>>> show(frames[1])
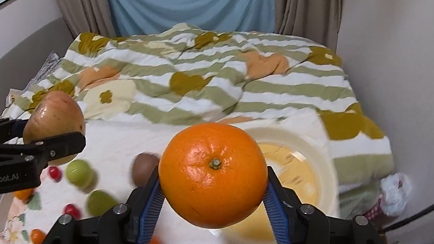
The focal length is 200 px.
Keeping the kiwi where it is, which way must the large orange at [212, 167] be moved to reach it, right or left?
Left.

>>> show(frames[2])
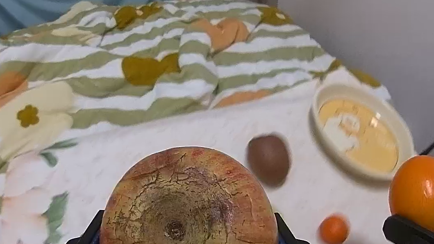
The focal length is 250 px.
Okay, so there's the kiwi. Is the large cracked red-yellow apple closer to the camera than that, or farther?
Closer.

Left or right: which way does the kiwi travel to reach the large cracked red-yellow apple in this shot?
Left.

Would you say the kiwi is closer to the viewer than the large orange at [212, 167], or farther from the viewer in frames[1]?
Farther.

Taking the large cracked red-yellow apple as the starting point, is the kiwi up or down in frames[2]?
Up.

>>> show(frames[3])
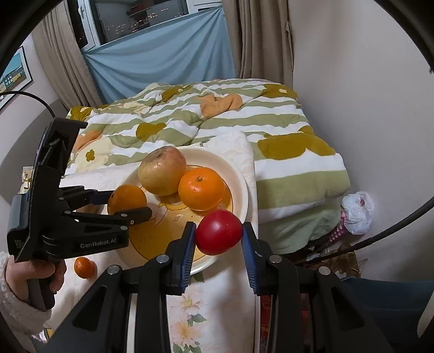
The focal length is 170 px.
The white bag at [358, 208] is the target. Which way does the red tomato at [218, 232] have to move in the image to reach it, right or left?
Right.

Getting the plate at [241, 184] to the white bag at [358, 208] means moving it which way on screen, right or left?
Right.

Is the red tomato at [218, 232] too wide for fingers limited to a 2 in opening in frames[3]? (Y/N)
N.

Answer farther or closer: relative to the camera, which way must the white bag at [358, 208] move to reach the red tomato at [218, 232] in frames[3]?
Closer.

